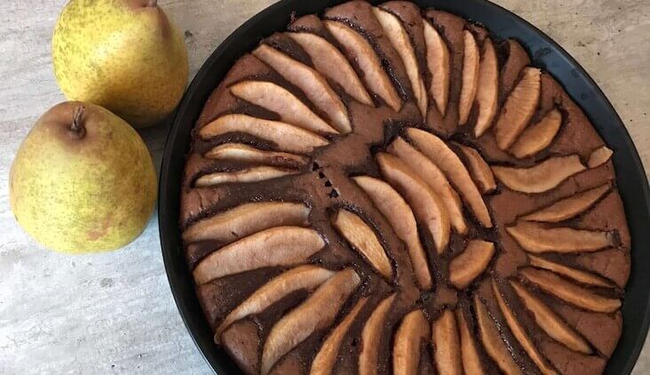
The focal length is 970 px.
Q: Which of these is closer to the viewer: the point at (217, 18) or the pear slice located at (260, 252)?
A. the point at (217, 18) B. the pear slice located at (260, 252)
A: B
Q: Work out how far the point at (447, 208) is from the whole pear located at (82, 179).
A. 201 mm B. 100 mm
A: A
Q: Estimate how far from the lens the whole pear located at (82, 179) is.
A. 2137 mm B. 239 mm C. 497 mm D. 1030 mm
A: C
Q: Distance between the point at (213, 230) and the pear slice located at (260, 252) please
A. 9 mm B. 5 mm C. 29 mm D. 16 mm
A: C
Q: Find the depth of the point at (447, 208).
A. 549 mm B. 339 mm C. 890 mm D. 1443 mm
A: A
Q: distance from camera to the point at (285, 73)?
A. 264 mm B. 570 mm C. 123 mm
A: B
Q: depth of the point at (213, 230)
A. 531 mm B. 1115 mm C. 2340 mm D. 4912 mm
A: A
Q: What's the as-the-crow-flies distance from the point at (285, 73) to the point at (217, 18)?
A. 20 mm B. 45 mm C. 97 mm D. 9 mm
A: C
